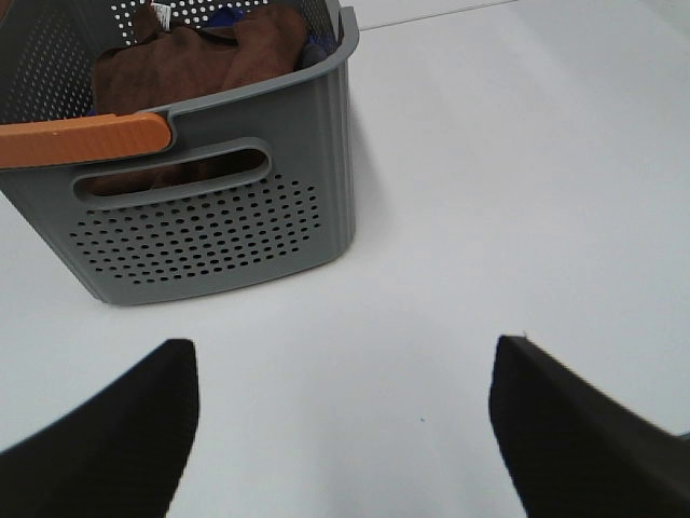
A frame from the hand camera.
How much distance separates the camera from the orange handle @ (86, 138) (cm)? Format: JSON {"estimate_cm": 29.1}
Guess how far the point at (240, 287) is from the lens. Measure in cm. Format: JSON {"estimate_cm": 44.9}
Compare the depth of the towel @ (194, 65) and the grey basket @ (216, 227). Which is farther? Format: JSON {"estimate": "towel"}
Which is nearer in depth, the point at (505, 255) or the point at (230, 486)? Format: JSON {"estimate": "point at (230, 486)"}
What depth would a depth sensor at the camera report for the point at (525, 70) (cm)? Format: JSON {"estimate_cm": 62.2}
